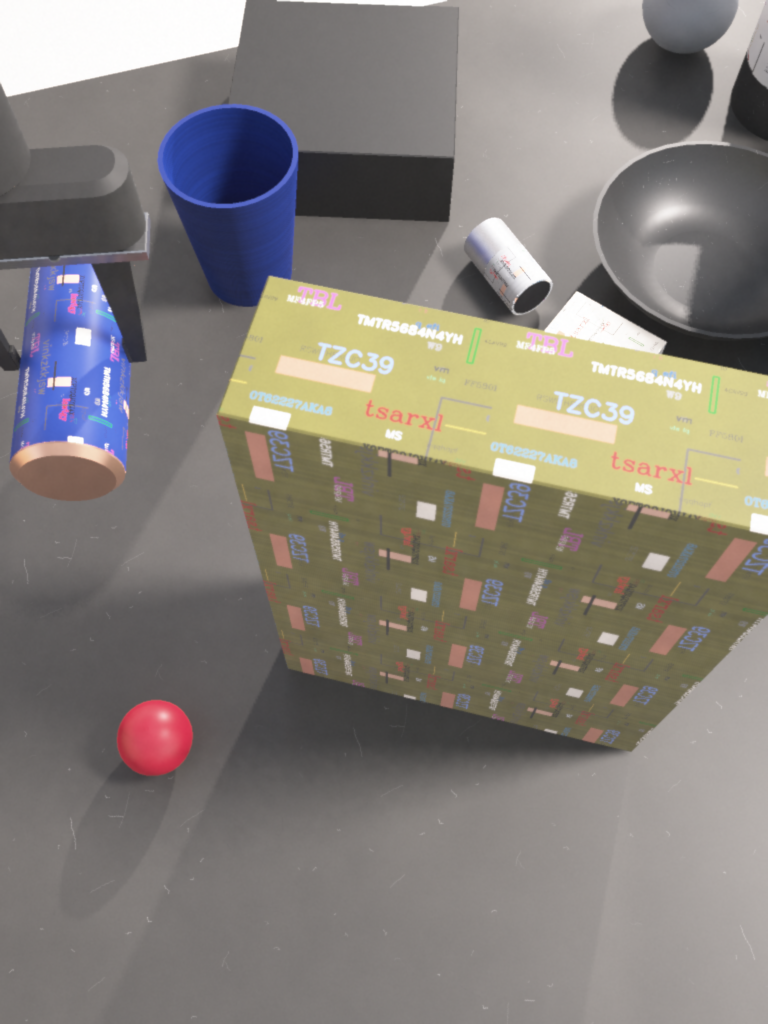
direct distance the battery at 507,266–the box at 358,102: 16 cm
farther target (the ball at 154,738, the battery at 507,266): the battery
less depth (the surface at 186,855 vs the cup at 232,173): the surface at 186,855
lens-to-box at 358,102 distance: 69 cm
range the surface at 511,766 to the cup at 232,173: 42 cm
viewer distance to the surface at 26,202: 39 cm
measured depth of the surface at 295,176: 61 cm
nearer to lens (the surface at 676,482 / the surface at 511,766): the surface at 676,482
